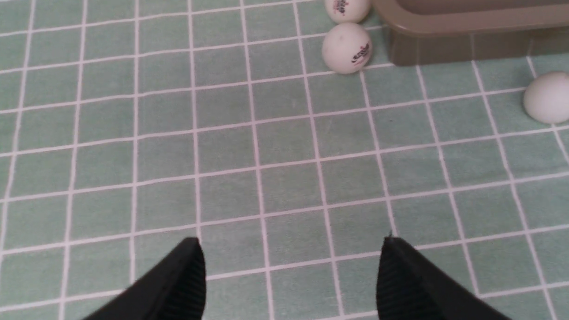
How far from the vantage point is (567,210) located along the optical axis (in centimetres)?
31.5

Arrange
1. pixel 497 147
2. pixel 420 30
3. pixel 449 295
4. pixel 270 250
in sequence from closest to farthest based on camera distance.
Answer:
1. pixel 449 295
2. pixel 420 30
3. pixel 270 250
4. pixel 497 147

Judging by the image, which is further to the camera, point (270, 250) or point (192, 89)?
point (192, 89)

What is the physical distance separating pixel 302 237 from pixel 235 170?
73 mm

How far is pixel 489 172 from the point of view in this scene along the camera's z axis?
1.067 ft

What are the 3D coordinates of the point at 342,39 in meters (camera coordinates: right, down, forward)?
(0.045, -0.094, 0.330)

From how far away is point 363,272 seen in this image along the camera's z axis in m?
0.299

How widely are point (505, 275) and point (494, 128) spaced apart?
0.115 meters

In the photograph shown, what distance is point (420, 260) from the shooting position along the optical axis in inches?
3.95

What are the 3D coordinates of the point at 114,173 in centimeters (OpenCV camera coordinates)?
(-13.2, 1.0, 32.6)

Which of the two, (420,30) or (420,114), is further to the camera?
(420,114)

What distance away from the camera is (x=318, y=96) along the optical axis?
13.76 inches

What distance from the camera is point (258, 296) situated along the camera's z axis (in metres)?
0.293

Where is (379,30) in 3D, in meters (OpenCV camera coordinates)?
(0.083, -0.114, 0.372)

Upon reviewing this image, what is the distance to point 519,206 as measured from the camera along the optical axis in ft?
1.035

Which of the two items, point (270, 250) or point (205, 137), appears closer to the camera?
point (270, 250)

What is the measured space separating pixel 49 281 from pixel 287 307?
0.552 feet

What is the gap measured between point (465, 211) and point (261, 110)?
0.176 metres

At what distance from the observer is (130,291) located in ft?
0.282

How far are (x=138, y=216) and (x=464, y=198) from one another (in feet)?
0.804

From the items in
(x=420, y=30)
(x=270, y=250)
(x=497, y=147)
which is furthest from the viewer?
(x=497, y=147)

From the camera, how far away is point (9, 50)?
0.369 m

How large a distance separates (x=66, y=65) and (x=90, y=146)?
0.270ft
